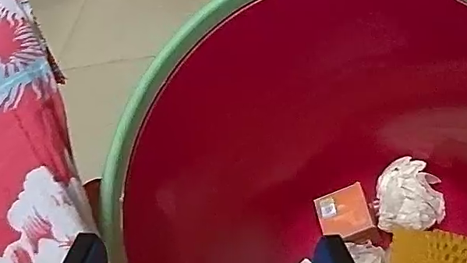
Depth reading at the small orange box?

about 39.8 centimetres

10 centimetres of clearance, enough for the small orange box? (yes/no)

yes

